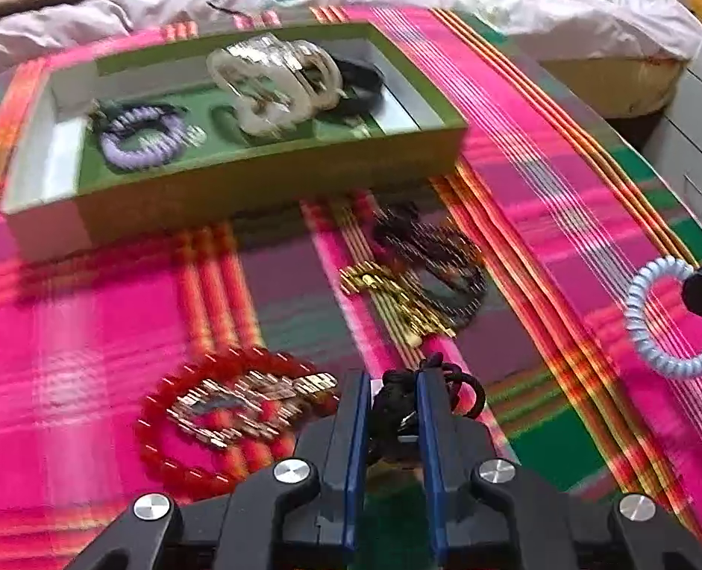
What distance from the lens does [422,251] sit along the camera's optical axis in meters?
0.211

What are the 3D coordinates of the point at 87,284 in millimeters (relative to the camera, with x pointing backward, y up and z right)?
(-189, -1, -123)

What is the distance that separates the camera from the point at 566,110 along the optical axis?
13.01 inches

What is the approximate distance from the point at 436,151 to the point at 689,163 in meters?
0.985

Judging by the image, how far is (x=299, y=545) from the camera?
0.212 ft

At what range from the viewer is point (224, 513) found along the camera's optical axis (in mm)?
71

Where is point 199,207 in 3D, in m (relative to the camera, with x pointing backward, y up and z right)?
(-0.209, 0.036, -0.073)

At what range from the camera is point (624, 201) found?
26.7 cm

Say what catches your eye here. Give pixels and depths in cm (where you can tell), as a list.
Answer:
- gold chain (395, 297)
- black band (362, 84)
- cream bracelet (272, 88)
- red bead bracelet (224, 427)
- purple spiral tie (138, 140)
- green jewelry box (254, 189): 21.4 cm

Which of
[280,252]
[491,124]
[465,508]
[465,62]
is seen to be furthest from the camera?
[465,62]

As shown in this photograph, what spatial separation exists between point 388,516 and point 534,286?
0.432ft

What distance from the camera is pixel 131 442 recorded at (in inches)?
5.98

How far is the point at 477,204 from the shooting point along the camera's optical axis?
24.5cm

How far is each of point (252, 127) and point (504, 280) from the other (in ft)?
0.545

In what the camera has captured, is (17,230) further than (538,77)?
No

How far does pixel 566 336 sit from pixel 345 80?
8.67 inches

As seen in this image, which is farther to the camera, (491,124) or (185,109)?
(491,124)

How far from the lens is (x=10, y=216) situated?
0.164 m
